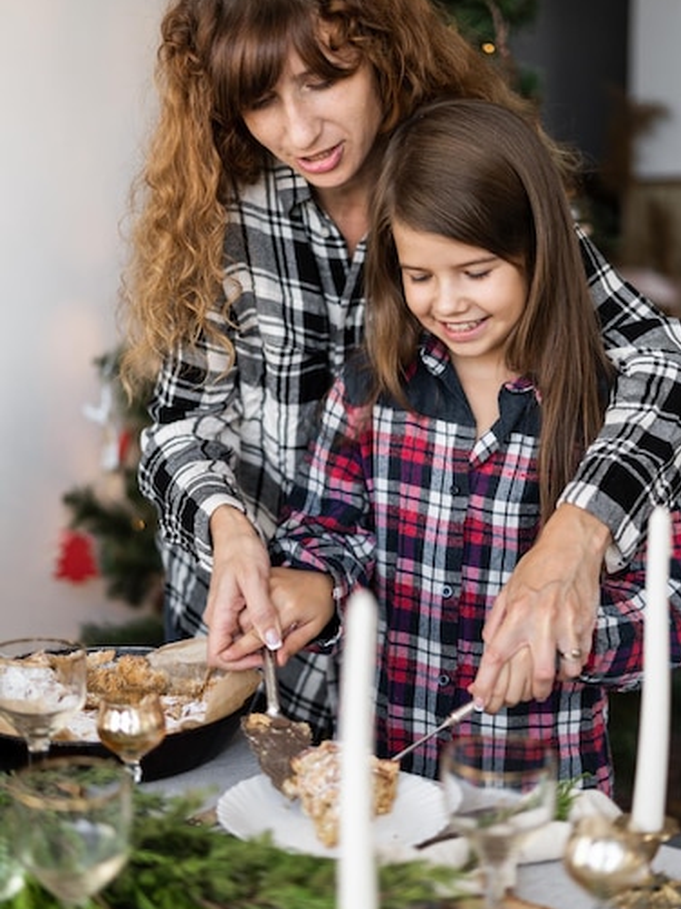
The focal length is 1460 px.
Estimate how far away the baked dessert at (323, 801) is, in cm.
141.7
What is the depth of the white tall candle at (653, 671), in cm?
111.8
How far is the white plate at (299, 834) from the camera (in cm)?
141.7
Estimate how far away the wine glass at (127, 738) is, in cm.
141.7
